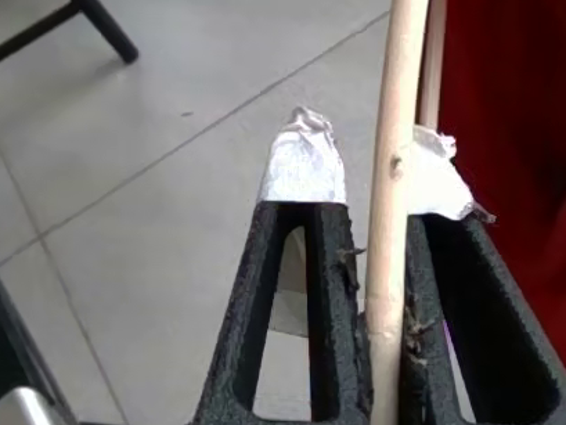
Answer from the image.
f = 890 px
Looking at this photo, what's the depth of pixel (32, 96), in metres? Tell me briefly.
Roughly 1.38 metres from the viewpoint.
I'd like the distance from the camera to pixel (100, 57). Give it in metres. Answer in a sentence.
The depth is 1.38 metres.
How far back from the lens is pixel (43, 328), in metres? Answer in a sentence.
I'd estimate 1.17 metres.
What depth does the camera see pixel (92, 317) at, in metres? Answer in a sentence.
Pixel (92, 317) sits about 1.15 metres away.
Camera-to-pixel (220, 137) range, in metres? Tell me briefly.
1.23 metres.
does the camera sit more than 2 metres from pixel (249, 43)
Nope.
